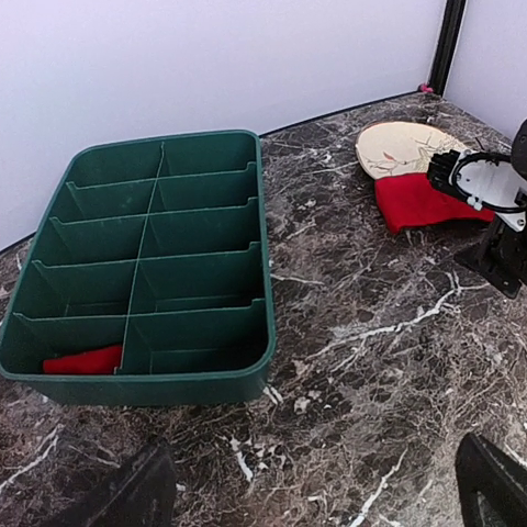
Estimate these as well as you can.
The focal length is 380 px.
- the green tray at x=147, y=260 fingertip range: 10.8 in
